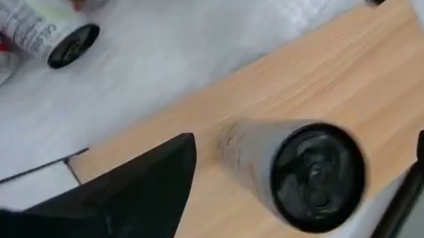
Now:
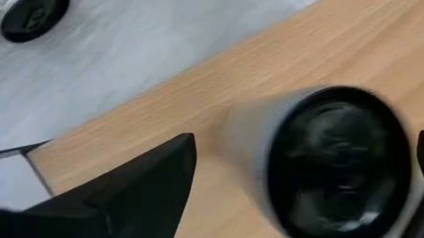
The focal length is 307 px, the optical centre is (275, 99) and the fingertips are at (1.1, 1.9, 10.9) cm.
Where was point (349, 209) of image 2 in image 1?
[322, 202]
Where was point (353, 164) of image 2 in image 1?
[325, 172]
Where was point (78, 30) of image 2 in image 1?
[103, 56]
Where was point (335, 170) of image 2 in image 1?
[314, 177]
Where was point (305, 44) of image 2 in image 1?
[293, 71]
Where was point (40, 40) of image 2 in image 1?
[72, 65]
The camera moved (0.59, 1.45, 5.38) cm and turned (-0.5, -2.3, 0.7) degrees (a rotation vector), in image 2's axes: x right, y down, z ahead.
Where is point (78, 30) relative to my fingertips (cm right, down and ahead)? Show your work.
Match in image 1: (103, 56)
Lens distortion: small
With the camera's turn undone = (103, 56) rotated by (0.5, 2.3, -0.7) degrees = (118, 56)
Parallax in x = 118 - 78 = 40 px
Pixels from centre = 118 - 275 = -157 px
Depth = (focal length · move right - pixels from centre · move ahead) / parallax = (307 · 0.59 - (-157) · 5.38) / 40 = (181.13 - (-844.66)) / 40 = 1025.79 / 40 = 25.6 cm
Right of the camera ≈ -16.7 cm
Down from the camera ≈ -5.9 cm
Offset = (right, down, depth) - fingertips = (-16.7, -5.9, 25.6) - (1.1, 1.9, 10.9) = (-17.8, -7.8, 14.7) cm
Is that point where the fingertips would close? no
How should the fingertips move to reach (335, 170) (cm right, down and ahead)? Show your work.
Match in image 1: (314, 177)
Lens distortion: small, but there's too little parallax to triangulate reliably
Estimated depth ≈ 10.3 cm
Right of the camera = (x - centre x) · depth / focal length = (335 - 275) · 10.3 / 307 = 2.0 cm
Down from the camera = (y - centre y) · depth / focal length = (170 - 99) · 10.3 / 307 = 2.4 cm
Offset = (right, down, depth) - fingertips = (2.0, 2.4, 10.3) - (1.1, 1.9, 10.9) = (0.9, 0.5, -0.6) cm
Is that point where the fingertips would close? yes
